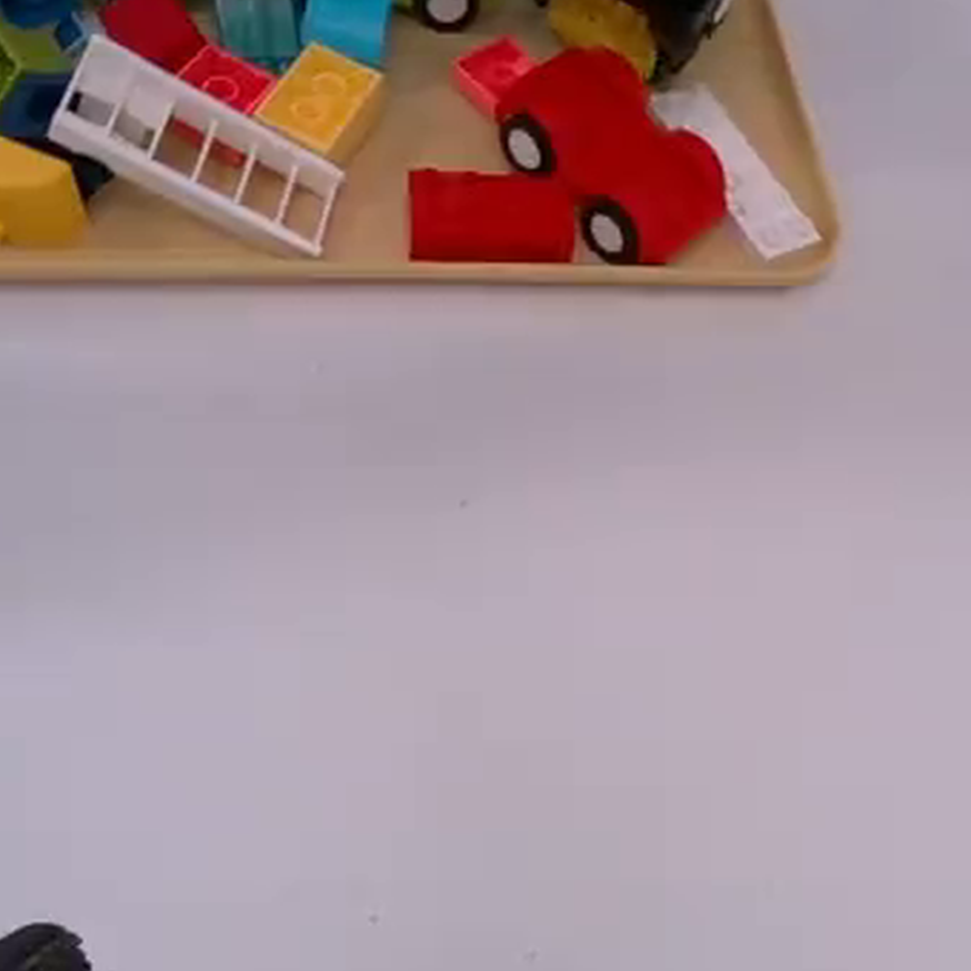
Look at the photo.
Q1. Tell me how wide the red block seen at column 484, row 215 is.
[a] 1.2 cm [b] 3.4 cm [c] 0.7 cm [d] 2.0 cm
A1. [b]

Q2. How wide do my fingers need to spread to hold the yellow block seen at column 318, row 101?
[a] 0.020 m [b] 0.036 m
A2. [b]

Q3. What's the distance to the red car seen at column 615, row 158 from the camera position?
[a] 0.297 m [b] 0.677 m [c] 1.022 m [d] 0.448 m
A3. [d]

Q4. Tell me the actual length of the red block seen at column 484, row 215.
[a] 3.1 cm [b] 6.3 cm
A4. [b]

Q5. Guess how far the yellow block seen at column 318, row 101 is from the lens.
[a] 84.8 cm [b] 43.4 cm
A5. [b]

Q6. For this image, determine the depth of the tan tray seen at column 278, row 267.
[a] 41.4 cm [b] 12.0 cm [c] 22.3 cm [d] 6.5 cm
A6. [a]

